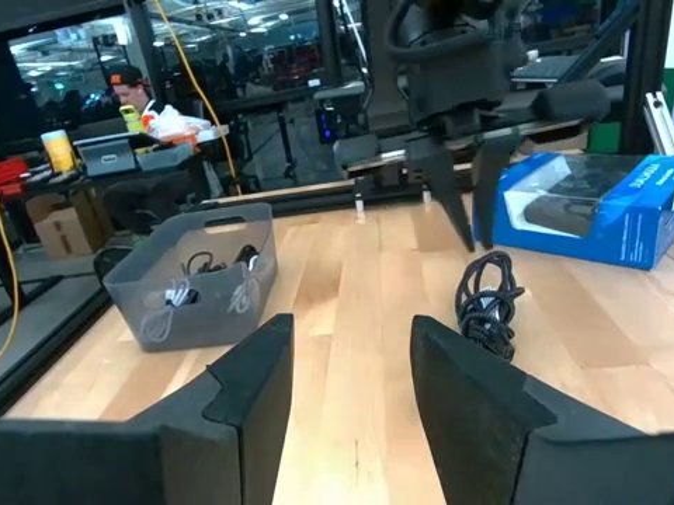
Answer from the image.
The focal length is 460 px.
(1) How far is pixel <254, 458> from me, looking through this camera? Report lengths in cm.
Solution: About 6.7cm.
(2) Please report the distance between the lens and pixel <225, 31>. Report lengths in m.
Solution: Somewhere near 3.262m.
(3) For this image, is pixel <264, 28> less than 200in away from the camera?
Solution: Yes.
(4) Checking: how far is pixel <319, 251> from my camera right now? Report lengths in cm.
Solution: Approximately 61.5cm.
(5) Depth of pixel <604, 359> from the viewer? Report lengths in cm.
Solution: The camera is 34.5cm from pixel <604, 359>.
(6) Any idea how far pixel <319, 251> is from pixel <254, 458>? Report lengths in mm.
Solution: 550mm or so.
